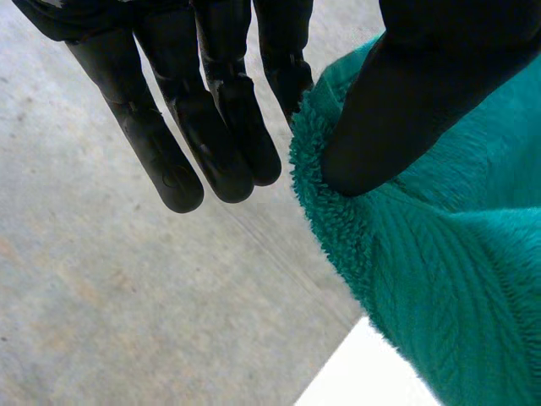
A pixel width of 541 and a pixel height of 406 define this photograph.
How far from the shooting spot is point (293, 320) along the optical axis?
0.673 meters

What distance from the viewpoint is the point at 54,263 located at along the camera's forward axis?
601 millimetres

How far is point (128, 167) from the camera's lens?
26.14 inches

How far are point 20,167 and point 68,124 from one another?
0.119 m

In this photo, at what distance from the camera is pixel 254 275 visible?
2.216 feet

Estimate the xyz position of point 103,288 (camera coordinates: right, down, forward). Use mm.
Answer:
(-310, 152, 610)

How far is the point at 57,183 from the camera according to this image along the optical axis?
2.061ft

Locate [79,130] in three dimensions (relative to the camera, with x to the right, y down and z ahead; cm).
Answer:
(-38.3, -15.0, 65.6)

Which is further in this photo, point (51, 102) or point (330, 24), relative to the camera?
point (330, 24)

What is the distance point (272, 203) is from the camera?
0.714 meters

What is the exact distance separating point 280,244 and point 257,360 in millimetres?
231

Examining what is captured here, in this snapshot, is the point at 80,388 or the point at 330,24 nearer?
the point at 80,388

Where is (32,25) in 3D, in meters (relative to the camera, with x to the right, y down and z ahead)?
(-0.493, -0.372, 0.680)

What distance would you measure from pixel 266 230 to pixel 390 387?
0.360 meters

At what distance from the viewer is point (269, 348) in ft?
2.140

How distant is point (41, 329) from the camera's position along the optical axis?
57.6 centimetres

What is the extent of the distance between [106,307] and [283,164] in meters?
0.450

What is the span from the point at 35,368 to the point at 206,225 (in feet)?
1.241

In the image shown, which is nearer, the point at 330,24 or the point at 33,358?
the point at 33,358

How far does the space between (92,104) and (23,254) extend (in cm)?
31.6

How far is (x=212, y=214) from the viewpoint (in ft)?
2.237
